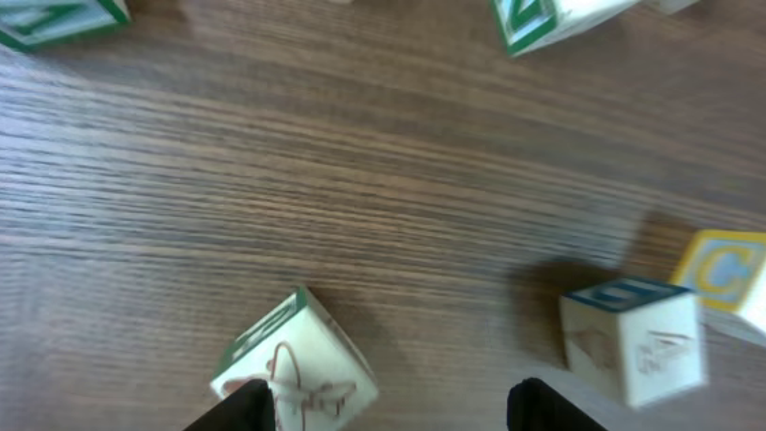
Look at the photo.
- If the white cube at <633, 328> were pushed straight toward the cream cube at <762, 285>, which way would it move from the camera's view, left or right?
- right
- To have a horizontal scan of the image reach the white cube at <633, 328> only after the cream cube at <762, 285>, should it begin at the right or left edge?
- right
